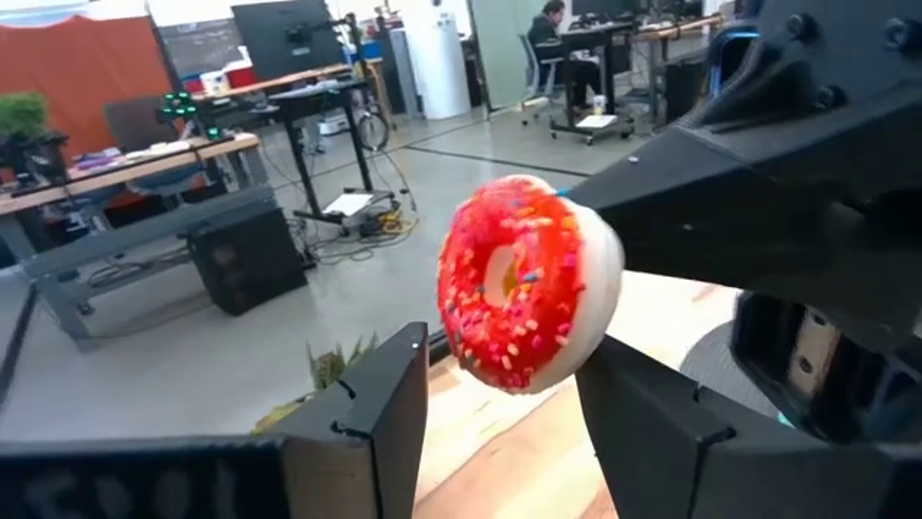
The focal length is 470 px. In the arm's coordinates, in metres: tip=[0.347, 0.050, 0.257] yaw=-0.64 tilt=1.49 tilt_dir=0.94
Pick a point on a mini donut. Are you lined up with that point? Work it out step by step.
Mini donut: pixel (533, 254)
Where the gripper would land if lowered straight down: (508, 345)
Offset right in the image ≈ 0.005 m
Offset up in the image ≈ -0.013 m (as if seen from straight overhead; perspective puts the point's pixel above the landing spot)
Image right, in the arm's axes = (cos(yaw), sin(yaw)) = (cos(-0.64), sin(-0.64)) = (0.802, -0.597)
Image up, in the arm's axes = (-sin(yaw), cos(yaw)) = (0.597, 0.802)
Move = offset right · image right + offset up · image up = 0.005 · (0.802, -0.597) + (-0.013) · (0.597, 0.802) = (-0.004, -0.013) m
New position = tip + move = (0.347, 0.050) + (-0.004, -0.013) = (0.343, 0.037) m
Distance to move = √((-0.004)² + (-0.013)²) = 0.014 m
Lined up (within 0.02 m)? 0.014 < 0.02, so yes
